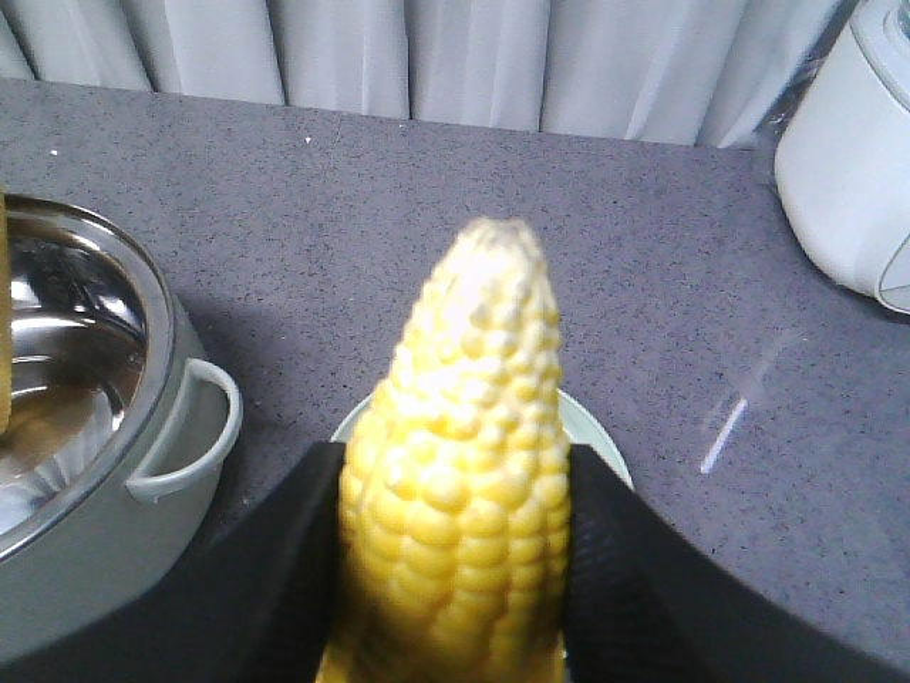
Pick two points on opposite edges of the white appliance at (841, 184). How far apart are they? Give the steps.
Real size ≈ 19.1 cm
Opposite edges: (841, 33), (841, 283)
Size in the image = 283 − 33 = 250 px
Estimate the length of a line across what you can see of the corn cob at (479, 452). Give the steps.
Real size ≈ 3.4 cm
Opposite edges: (346, 448), (571, 456)
Size in the image = √((571 − 346)² + (456 − 448)²) = 225 px
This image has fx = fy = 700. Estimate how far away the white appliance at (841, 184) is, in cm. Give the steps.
Distance = focal length × real size ÷ size in the image = 700 × 19.1 ÷ 250 = 53.5 cm
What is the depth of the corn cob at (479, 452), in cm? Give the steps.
Distance = focal length × real size ÷ size in the image = 700 × 3.4 ÷ 225 = 10.6 cm
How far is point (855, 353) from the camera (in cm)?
54.3
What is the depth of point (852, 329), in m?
0.56
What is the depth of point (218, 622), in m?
0.07
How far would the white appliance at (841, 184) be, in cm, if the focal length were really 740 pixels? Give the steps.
Distance = focal length × real size ÷ size in the image = 740 × 19.1 ÷ 250 = 56.5 cm
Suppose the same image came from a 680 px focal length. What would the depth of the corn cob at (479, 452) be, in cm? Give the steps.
Distance = focal length × real size ÷ size in the image = 680 × 3.4 ÷ 225 = 10.3 cm
